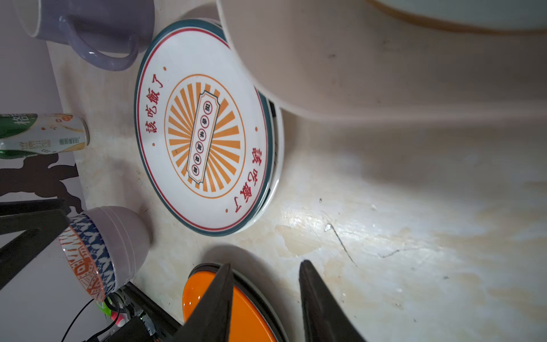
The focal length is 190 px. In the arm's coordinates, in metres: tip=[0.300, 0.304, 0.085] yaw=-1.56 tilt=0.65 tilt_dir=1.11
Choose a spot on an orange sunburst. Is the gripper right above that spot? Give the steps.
Orange sunburst: pixel (204, 130)
Going straight down, the gripper lands at: (314, 215)
Offset right in the image ≈ -0.106 m
Offset up in the image ≈ 0.061 m
Image right, in the arm's axes = (cos(yaw), sin(yaw)) = (cos(-1.56), sin(-1.56)) = (0.011, -1.000)
Image up, in the arm's axes = (-sin(yaw), cos(yaw)) = (1.000, 0.011)
Move = offset right · image right + offset up · image up = -0.106 · (0.011, -1.000) + 0.061 · (1.000, 0.011) = (0.060, 0.107) m
Target = tip + move = (0.300, 0.304) + (0.060, 0.107) = (0.360, 0.411) m
Distance to move = √(0.060² + 0.107²) = 0.123 m
Lined up (within 0.02 m)? 0.123 ≥ 0.02, so no
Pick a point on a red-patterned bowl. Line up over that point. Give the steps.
Red-patterned bowl: pixel (103, 251)
Going straight down, the gripper lands at: (314, 215)
Offset right in the image ≈ -0.240 m
Offset up in the image ≈ -0.077 m
Image right, in the arm's axes = (cos(yaw), sin(yaw)) = (cos(-1.56), sin(-1.56)) = (0.011, -1.000)
Image up, in the arm's axes = (-sin(yaw), cos(yaw)) = (1.000, 0.011)
Move = offset right · image right + offset up · image up = -0.240 · (0.011, -1.000) + (-0.077) · (1.000, 0.011) = (-0.080, 0.239) m
Target = tip + move = (0.300, 0.304) + (-0.080, 0.239) = (0.220, 0.543) m
Distance to move = √((-0.080)² + 0.239²) = 0.252 m
Lined up already (within 0.02 m)? 0.252 ≥ 0.02, so no
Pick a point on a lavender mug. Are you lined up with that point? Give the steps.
Lavender mug: pixel (88, 29)
Going straight down, the gripper lands at: (314, 215)
Offset right in the image ≈ -0.185 m
Offset up in the image ≈ 0.144 m
Image right, in the arm's axes = (cos(yaw), sin(yaw)) = (cos(-1.56), sin(-1.56)) = (0.011, -1.000)
Image up, in the arm's axes = (-sin(yaw), cos(yaw)) = (1.000, 0.011)
Move = offset right · image right + offset up · image up = -0.185 · (0.011, -1.000) + 0.144 · (1.000, 0.011) = (0.142, 0.187) m
Target = tip + move = (0.300, 0.304) + (0.142, 0.187) = (0.442, 0.491) m
Distance to move = √(0.142² + 0.187²) = 0.235 m
Lined up (within 0.02 m)? 0.235 ≥ 0.02, so no
